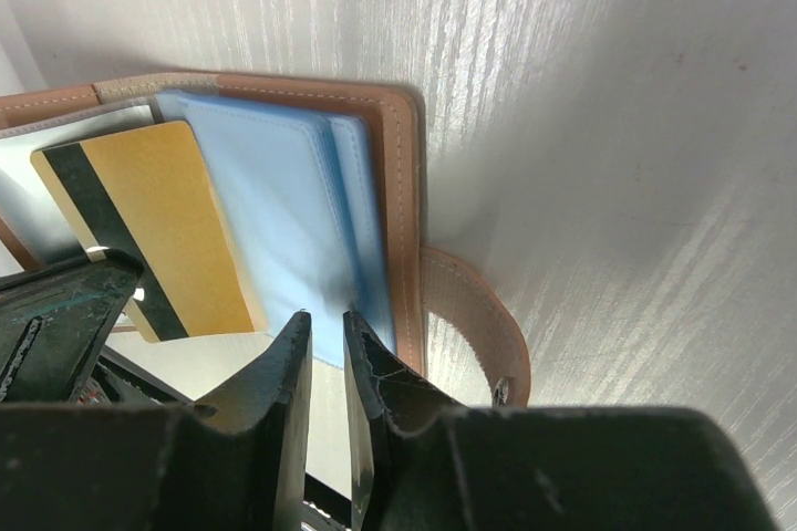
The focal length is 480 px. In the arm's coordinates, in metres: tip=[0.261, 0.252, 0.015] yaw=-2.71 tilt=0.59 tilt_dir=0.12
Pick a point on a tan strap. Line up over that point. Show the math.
Tan strap: at (459, 298)
Going straight down, the gripper lands at: (333, 312)
Gap right in the image ≈ 0.036 m
Gap up in the image ≈ 0.024 m
Image right, in the arm's axes = (cos(yaw), sin(yaw)) = (cos(-2.71), sin(-2.71)) = (-0.908, -0.418)
Image up, in the arm's axes = (-sin(yaw), cos(yaw)) = (0.418, -0.908)
Move = gap right × image right + gap up × image up = 0.036 × (-0.908, -0.418) + 0.024 × (0.418, -0.908) = (-0.023, -0.037) m
New position = tip + move = (0.261, 0.252) + (-0.023, -0.037) = (0.238, 0.215) m
Length of the move = √((-0.023)² + (-0.037)²) = 0.044 m
Already lined up (within 0.02 m)? 0.044 ≥ 0.02, so no
